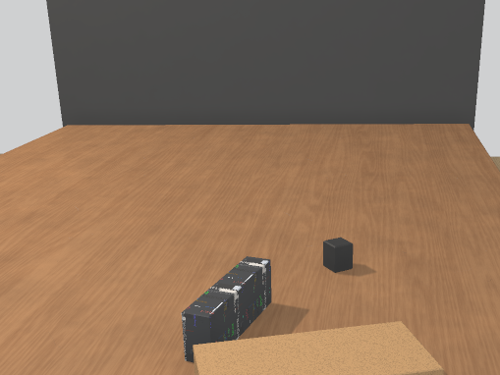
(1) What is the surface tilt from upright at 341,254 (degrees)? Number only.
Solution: 0
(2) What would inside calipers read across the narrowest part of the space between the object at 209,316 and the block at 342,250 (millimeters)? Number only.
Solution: 98
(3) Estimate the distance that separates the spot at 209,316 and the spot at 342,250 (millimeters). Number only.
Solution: 232
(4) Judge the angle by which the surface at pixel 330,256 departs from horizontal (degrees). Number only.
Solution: 90
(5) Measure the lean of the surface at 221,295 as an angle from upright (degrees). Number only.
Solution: 89
